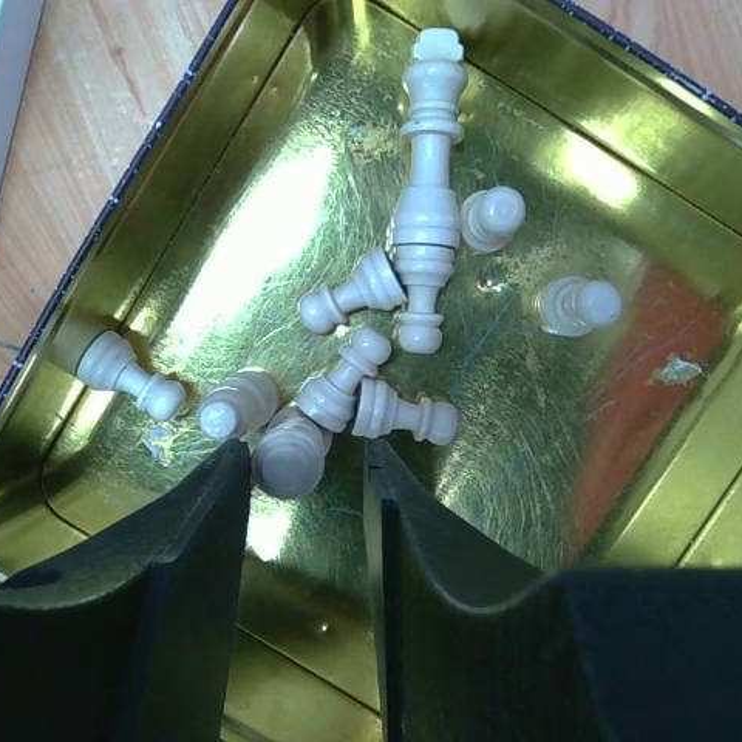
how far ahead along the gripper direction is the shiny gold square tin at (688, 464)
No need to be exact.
About 0.02 metres.

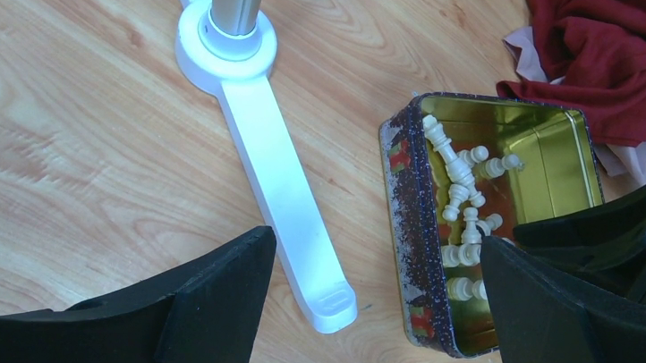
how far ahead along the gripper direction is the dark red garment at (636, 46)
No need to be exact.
About 0.22 metres.

